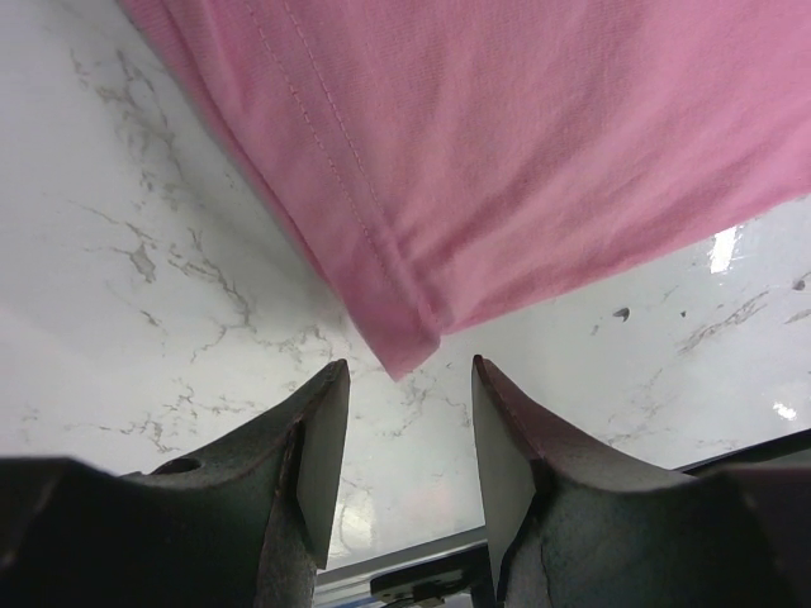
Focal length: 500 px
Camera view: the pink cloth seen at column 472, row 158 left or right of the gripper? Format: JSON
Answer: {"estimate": "right"}
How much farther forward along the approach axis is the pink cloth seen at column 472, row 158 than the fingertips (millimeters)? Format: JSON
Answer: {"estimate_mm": 25}
